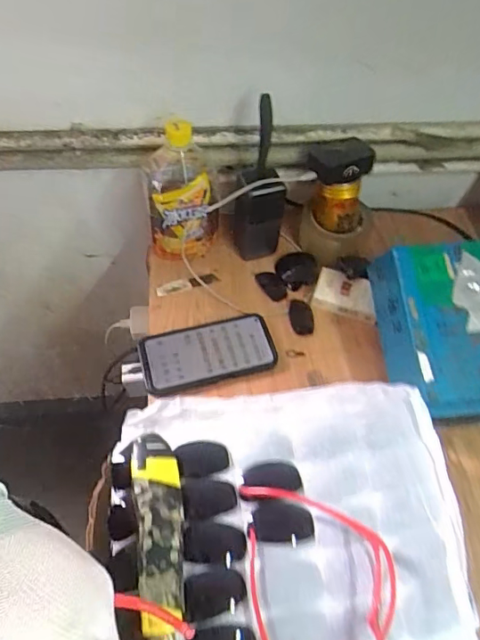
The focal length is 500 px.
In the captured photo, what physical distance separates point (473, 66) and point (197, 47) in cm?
36.8

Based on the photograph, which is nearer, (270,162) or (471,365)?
(471,365)

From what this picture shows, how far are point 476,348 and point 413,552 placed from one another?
22.8 cm

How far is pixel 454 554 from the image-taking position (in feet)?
1.398

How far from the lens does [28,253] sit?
2.758 feet

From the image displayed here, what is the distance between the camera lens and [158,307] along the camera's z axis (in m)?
0.680

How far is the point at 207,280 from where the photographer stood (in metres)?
0.698

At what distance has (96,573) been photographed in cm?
21.1

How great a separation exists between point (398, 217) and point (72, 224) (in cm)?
52.4

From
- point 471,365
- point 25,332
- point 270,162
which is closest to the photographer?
point 471,365

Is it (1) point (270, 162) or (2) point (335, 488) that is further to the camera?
(1) point (270, 162)

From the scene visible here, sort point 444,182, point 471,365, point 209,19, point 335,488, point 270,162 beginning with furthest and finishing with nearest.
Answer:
point 444,182 → point 270,162 → point 209,19 → point 471,365 → point 335,488

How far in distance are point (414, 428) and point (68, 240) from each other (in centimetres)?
61.7

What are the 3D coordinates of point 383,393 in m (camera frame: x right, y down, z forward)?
(0.131, 0.067, 0.462)

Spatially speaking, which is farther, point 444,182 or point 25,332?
point 25,332

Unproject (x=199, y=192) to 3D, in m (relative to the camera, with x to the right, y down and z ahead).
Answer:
(-0.051, -0.159, 0.616)

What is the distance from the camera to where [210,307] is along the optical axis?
2.274 feet

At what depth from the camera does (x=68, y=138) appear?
635 mm

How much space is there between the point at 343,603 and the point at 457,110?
0.661 m

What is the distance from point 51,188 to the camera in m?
0.704

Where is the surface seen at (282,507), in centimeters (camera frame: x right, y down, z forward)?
(3.6, 15.9, 43.5)

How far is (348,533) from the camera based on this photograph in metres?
0.423

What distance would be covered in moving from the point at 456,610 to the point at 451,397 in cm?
20.0
